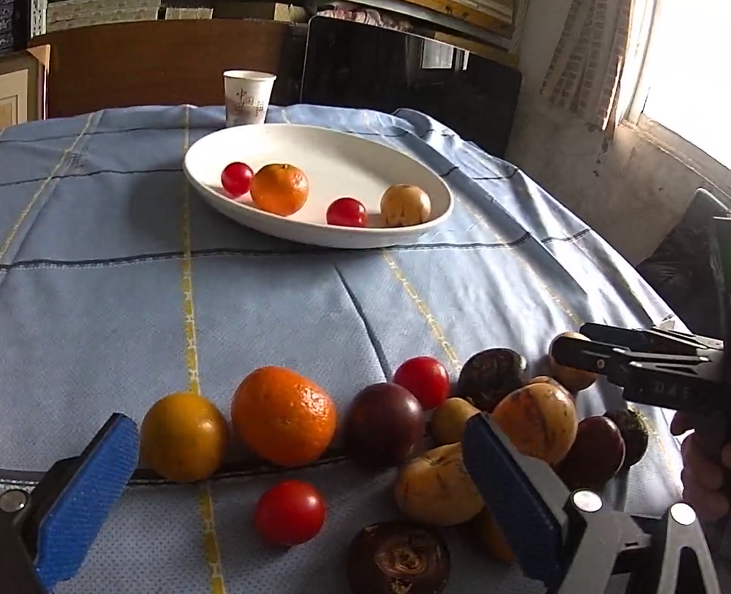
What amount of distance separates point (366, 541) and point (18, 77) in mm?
1426

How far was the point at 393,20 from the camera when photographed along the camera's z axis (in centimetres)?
134.1

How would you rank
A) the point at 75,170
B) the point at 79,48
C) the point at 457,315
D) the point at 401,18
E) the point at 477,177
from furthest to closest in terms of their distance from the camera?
1. the point at 401,18
2. the point at 79,48
3. the point at 477,177
4. the point at 75,170
5. the point at 457,315

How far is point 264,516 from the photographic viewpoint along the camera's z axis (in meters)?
0.129

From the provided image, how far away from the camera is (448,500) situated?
0.139 meters

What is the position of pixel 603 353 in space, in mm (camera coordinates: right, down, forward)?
(145, 32, 207)

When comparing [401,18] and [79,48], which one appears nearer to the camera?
[79,48]

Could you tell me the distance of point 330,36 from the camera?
1.117m

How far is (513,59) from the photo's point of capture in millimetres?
1524

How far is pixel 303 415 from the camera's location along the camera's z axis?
0.150 meters

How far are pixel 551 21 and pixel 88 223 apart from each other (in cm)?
190.1

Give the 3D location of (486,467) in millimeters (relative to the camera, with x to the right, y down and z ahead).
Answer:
(34, 45, 98)

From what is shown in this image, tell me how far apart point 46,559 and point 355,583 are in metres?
0.112

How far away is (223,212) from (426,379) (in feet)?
0.639

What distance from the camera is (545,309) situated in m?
0.332

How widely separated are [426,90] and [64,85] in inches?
50.48

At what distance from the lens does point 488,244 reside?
40.0 cm

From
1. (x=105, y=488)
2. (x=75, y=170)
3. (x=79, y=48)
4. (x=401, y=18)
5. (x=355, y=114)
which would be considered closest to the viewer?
(x=105, y=488)

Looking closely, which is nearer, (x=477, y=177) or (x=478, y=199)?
(x=478, y=199)

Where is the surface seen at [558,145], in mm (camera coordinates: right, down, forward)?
(865, -651, 1512)

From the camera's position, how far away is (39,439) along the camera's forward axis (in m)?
0.132

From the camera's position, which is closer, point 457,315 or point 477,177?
point 457,315

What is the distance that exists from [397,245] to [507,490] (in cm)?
25.2
